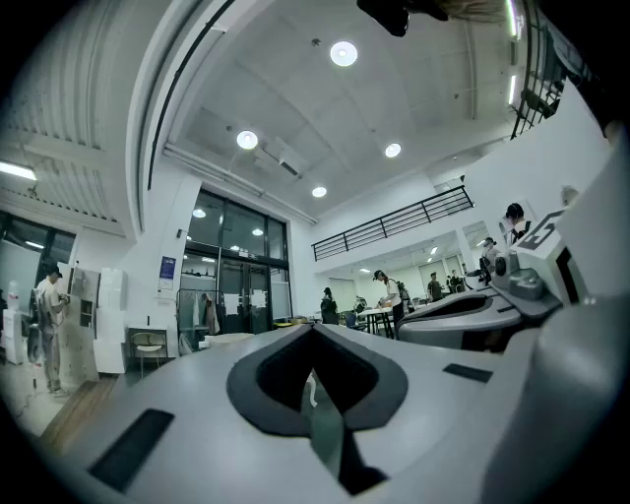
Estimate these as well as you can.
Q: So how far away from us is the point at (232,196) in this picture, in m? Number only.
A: 4.035
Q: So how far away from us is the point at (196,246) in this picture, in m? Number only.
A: 2.980
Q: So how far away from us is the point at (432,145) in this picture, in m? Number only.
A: 3.627
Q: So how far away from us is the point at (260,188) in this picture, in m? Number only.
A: 4.292
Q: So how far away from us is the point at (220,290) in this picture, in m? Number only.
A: 3.203
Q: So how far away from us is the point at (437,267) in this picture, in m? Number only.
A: 5.817
